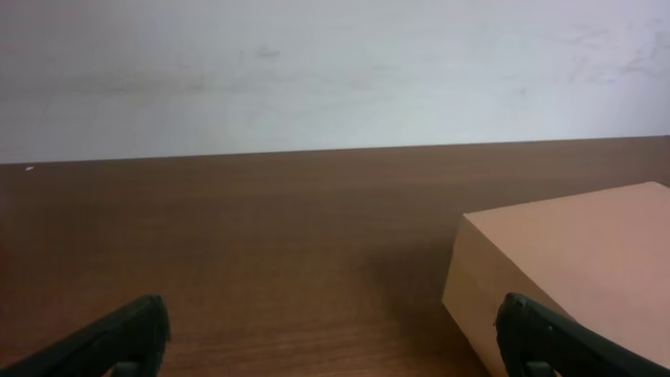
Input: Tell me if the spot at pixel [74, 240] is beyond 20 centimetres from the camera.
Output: Yes
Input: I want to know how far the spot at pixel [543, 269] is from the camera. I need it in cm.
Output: 21.7 centimetres
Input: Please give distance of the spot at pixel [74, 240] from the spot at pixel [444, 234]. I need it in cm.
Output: 44.3 centimetres
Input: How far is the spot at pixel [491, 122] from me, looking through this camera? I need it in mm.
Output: 641 millimetres
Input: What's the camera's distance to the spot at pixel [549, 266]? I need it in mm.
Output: 219 millimetres
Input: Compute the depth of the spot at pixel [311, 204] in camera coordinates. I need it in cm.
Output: 46.8 centimetres
